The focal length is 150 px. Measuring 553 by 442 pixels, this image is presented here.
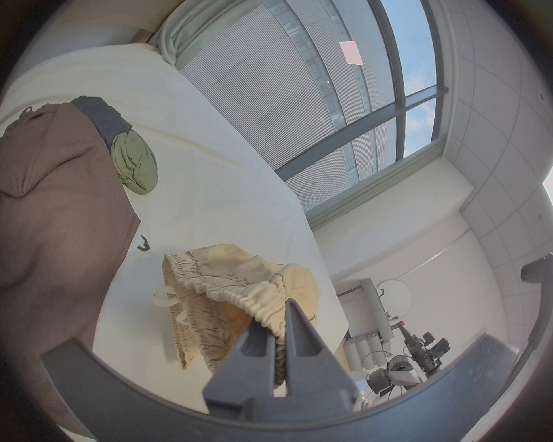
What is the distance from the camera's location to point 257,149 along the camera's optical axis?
1.32 metres

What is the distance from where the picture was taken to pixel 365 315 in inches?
79.27

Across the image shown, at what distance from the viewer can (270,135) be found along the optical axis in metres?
1.24

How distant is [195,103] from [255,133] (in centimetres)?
68.4

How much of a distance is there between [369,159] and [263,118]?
137.9 cm

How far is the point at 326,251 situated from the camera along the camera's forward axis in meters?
2.11

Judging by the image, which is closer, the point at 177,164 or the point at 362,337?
the point at 177,164

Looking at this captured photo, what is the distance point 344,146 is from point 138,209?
1.71 m

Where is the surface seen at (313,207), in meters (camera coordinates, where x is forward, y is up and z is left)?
(1.996, 0.195, -0.510)

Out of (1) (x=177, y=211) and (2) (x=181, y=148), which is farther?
(2) (x=181, y=148)

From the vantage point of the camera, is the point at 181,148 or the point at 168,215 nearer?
the point at 168,215

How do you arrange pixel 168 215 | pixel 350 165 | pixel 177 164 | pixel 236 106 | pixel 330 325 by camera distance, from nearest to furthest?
pixel 168 215 < pixel 177 164 < pixel 330 325 < pixel 236 106 < pixel 350 165

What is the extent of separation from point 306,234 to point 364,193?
1.28 meters

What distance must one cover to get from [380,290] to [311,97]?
2823 millimetres

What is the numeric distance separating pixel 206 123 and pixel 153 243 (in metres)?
0.62

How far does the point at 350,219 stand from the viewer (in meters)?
2.07

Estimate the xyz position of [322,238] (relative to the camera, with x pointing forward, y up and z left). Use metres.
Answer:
(2.194, -0.263, -0.697)

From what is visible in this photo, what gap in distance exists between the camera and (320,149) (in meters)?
1.38

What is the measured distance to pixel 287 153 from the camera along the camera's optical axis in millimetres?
1438

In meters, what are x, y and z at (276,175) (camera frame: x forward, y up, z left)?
(1.324, 0.418, 0.002)

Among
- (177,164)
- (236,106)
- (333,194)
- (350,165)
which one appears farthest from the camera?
(333,194)

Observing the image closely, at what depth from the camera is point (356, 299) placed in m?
2.18

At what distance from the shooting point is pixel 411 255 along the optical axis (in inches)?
75.20
